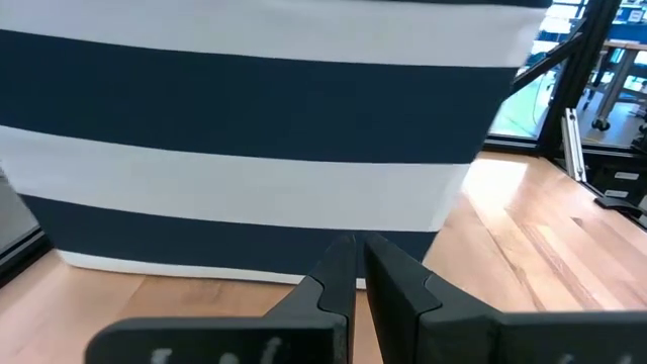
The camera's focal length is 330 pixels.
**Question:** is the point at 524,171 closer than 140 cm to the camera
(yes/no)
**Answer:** yes

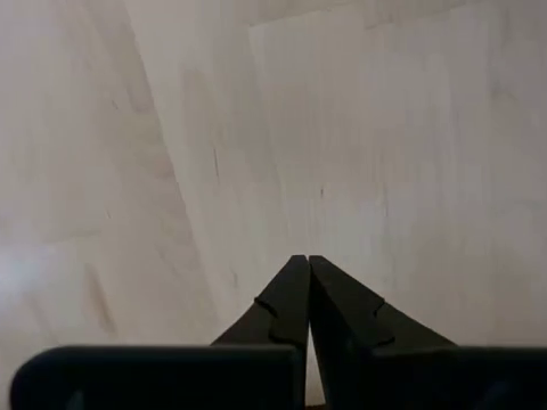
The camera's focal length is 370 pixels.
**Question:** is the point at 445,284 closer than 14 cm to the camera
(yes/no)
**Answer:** no

